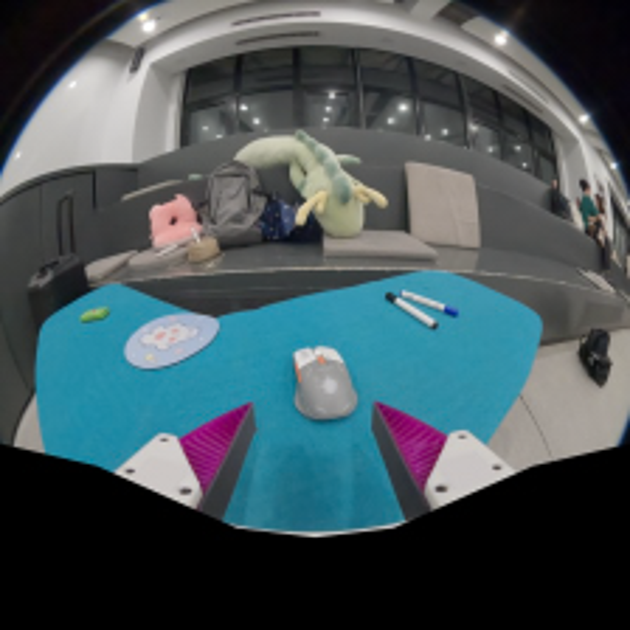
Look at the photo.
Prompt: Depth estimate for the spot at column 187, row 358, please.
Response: 34.9 centimeters.

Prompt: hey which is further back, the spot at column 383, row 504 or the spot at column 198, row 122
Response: The spot at column 198, row 122.

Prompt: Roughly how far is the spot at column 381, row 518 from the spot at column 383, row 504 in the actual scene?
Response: 1.5 centimeters.

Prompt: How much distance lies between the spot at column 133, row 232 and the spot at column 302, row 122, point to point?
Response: 213.8 centimeters.

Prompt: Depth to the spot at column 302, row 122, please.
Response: 214.0 centimeters.

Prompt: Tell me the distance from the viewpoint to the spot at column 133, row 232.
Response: 122.4 centimeters.

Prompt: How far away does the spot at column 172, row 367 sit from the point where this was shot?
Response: 32.9 centimeters.

